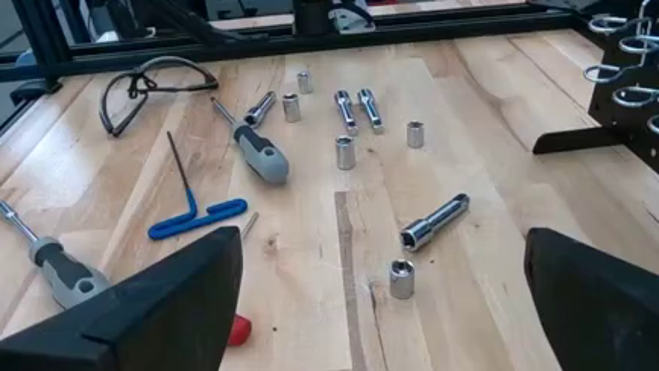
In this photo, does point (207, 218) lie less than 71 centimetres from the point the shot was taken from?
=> yes
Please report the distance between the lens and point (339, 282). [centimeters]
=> 33.2 centimetres
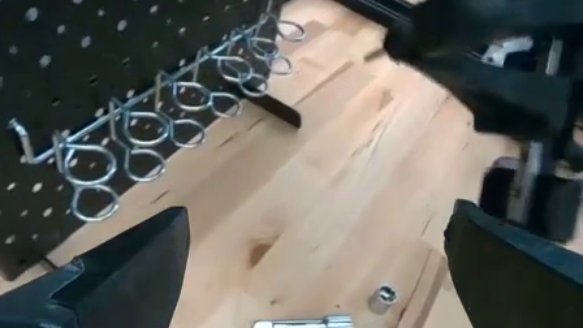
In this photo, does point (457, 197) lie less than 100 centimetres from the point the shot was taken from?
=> yes
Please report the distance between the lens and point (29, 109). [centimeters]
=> 21.1 centimetres
